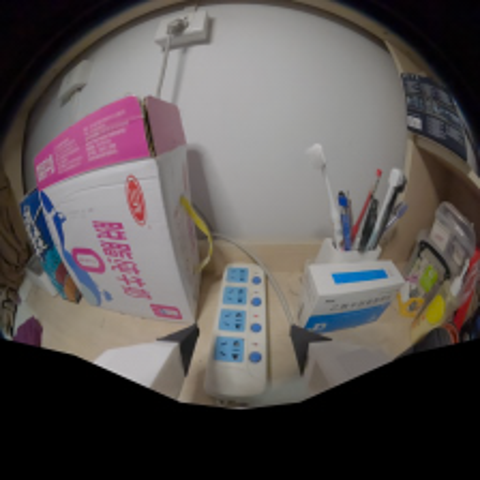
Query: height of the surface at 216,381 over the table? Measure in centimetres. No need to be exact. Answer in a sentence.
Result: Its height is 3 cm.
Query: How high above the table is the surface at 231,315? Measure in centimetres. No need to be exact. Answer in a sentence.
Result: Its height is 3 cm.
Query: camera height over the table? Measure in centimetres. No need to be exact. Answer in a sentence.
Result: The camera is at 24 cm.
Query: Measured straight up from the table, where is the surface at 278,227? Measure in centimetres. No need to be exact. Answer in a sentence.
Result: Its height is 5 cm.
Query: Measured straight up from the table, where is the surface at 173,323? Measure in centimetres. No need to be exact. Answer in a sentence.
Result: Its height is 0 cm.
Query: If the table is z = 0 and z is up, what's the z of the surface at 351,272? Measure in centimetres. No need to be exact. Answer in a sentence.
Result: It's 10 cm up.
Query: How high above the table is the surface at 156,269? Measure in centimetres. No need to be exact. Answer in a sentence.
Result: It's 11 cm up.
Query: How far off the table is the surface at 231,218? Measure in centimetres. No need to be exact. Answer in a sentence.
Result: Its height is 7 cm.
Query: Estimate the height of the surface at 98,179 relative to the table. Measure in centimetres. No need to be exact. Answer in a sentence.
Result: Its height is 22 cm.
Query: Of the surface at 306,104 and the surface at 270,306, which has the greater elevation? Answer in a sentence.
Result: The surface at 306,104 is higher.
